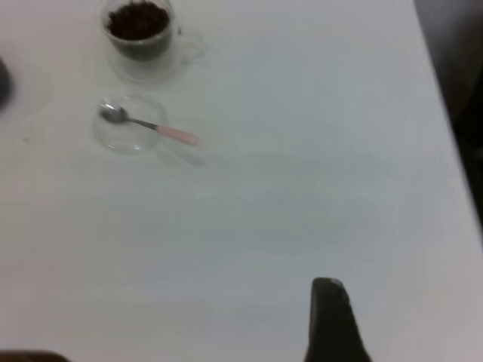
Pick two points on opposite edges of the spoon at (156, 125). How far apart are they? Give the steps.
True size ≈ 12.6 cm
Opposite edges: (99, 110), (197, 137)
Size in the image = √((197 − 99)² + (137 − 110)²) = 102 px
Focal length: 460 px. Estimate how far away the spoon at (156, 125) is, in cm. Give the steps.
Distance = focal length × true size / size in the image = 460 × 12.6 / 102 = 56.8 cm
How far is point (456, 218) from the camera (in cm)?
50.4
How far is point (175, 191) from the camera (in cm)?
52.0
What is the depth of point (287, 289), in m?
0.467
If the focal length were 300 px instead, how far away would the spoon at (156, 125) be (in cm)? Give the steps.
Distance = focal length × true size / size in the image = 300 × 12.6 / 102 = 37.1 cm
